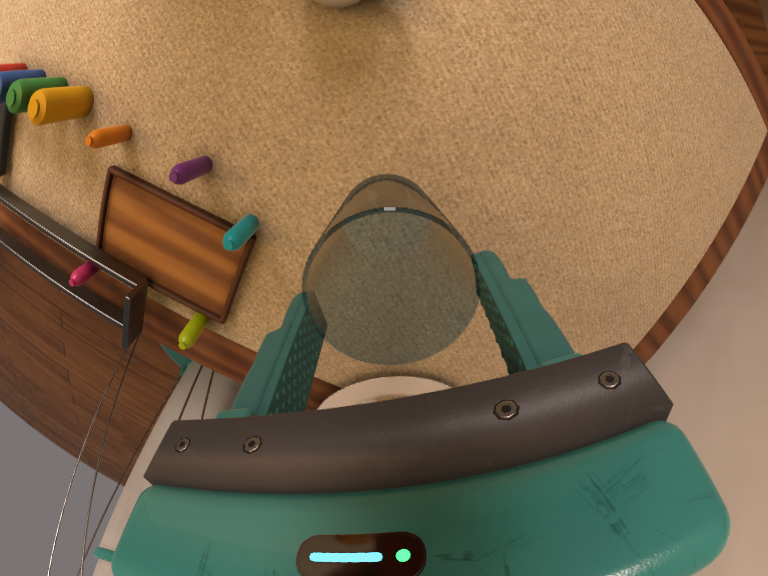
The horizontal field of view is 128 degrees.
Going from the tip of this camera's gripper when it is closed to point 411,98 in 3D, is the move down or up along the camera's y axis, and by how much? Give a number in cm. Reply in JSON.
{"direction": "up", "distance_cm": 19.6}

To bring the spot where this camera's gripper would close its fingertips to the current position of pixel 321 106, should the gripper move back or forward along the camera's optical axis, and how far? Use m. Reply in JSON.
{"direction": "forward", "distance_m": 0.166}

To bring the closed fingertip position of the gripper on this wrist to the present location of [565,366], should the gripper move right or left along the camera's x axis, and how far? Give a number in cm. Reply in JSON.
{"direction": "right", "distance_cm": 3.0}

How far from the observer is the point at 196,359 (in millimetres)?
483

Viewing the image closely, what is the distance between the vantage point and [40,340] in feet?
4.52

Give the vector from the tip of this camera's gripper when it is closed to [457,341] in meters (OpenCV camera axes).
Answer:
(0.096, 0.072, 0.312)

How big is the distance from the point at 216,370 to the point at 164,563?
0.52 m

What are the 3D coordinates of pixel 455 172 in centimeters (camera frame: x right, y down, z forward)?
(7.8, -12.6, 35.6)

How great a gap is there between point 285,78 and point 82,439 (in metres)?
3.18

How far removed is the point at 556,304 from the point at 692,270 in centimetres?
29.1

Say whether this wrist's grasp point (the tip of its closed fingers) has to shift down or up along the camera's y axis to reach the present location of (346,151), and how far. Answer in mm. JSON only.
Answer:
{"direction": "up", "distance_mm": 145}

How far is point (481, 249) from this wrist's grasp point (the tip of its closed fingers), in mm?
276

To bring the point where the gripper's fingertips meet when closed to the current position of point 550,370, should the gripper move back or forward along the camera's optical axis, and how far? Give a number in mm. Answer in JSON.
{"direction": "back", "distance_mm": 93}

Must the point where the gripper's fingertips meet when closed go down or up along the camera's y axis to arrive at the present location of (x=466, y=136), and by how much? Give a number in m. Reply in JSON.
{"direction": "up", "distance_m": 0.163}

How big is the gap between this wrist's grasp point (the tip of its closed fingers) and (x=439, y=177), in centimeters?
24.6

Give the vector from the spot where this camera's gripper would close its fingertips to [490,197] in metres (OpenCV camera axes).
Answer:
(0.116, -0.104, 0.218)

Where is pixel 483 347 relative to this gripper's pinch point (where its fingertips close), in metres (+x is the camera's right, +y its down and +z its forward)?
(0.136, 0.083, 0.319)

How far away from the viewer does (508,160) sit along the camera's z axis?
350 millimetres

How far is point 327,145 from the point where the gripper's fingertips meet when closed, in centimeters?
24.9

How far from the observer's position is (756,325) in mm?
562
